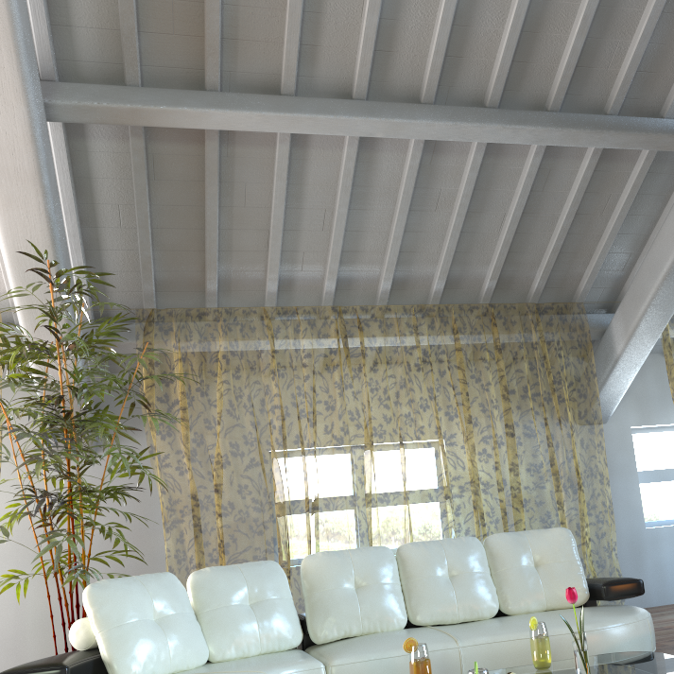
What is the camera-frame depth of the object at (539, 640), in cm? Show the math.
Opposite edges: (535, 617), (540, 670)
Real span across the line of sight ≈ 20.0 cm
Apparent span = √((540 − 535)² + (670 − 617)²) = 53 px
Focal length ≈ 840 px
Distance from the camera = focal length × real span / apparent span = 840 × 20.0 / 53 = 317.0 cm
